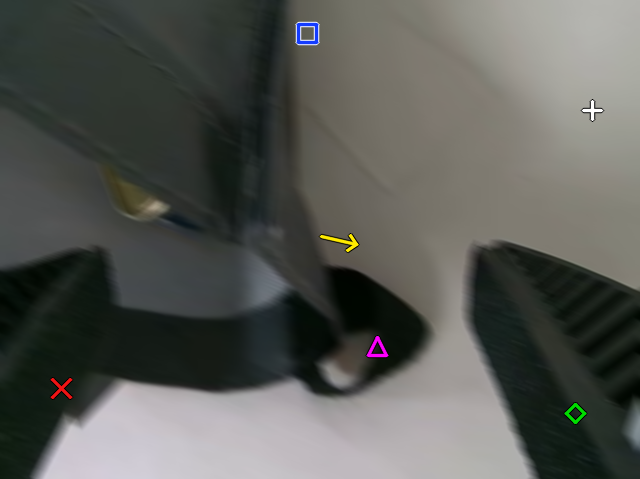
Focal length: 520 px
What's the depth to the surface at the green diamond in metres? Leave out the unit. 0.068
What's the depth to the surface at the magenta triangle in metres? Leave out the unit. 0.173
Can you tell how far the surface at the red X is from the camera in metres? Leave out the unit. 0.092
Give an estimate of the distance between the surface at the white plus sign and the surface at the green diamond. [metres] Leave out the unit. 0.123
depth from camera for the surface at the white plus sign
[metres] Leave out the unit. 0.160
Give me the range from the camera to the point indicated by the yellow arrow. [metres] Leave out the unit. 0.193
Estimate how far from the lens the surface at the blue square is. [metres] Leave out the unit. 0.231
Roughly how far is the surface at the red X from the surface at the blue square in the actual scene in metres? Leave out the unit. 0.186
